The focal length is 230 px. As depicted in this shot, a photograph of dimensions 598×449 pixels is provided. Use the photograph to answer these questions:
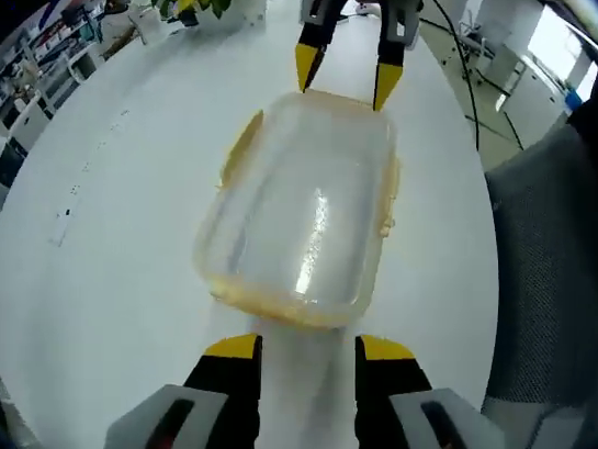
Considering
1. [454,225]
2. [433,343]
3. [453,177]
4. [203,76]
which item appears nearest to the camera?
[433,343]

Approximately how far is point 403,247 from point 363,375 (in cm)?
15.1

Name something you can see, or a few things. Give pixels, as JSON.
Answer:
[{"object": "white round table", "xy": [105, 254]}]

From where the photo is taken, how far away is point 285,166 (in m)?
0.24

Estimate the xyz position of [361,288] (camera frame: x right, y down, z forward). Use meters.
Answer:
(0.053, 0.054, 0.189)

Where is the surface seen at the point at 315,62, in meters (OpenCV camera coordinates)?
(0.012, -0.141, 0.165)

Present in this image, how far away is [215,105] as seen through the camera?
28.5cm

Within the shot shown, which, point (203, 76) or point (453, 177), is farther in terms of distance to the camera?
point (203, 76)

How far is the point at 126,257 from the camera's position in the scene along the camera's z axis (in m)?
0.20

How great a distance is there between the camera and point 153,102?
30.5cm

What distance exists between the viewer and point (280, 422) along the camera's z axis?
0.455 ft

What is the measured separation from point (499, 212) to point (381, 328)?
0.24 meters

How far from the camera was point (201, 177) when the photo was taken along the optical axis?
0.766ft

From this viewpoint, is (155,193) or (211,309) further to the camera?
(155,193)

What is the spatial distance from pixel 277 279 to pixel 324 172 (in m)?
0.12

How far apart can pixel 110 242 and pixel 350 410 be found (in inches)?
11.69

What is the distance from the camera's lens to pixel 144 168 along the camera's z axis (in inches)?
9.54

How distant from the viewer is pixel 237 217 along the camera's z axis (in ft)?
0.70
